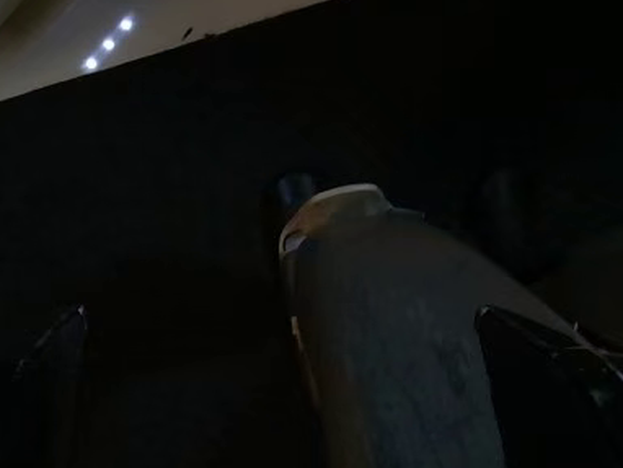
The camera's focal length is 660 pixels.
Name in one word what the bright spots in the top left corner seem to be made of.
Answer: Light
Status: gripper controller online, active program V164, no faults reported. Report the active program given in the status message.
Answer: Program V164
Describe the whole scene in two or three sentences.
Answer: The view is very dark, with a long greyish object that has a pale curved rim at its far end. Dark pointed gripper fingers show at the lower left and lower right. A paler area with three bright spots of light is in the top left corner.
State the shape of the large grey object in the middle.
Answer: It is long and rounded, narrowing towards its far end.
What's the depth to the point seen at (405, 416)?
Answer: 12.9 centimeters
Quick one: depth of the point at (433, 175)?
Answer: 62.3 centimeters
